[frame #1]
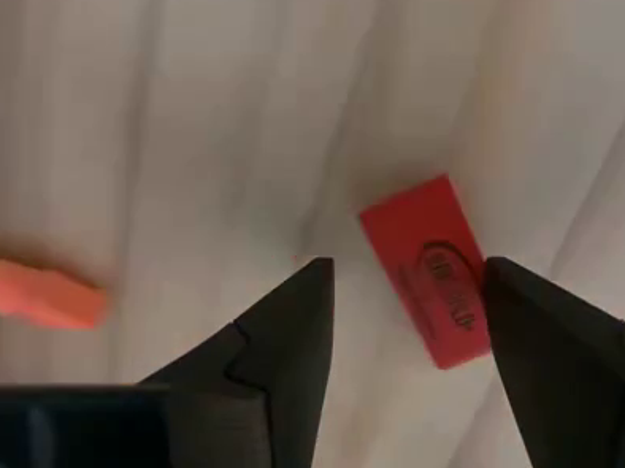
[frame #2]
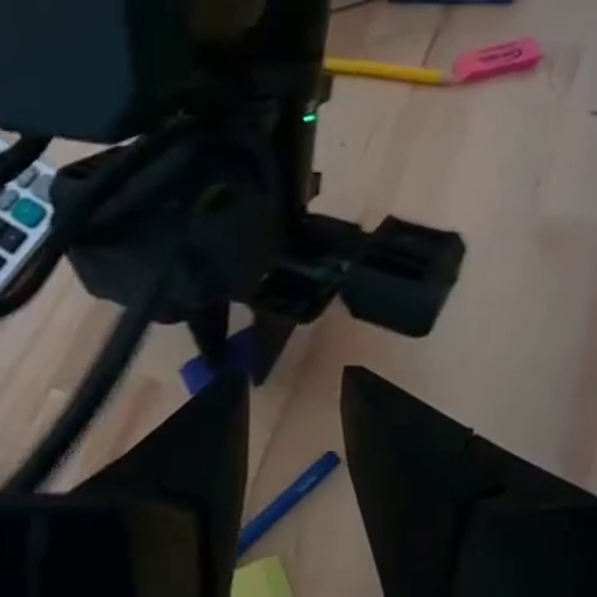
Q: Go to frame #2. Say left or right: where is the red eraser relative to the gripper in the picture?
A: right
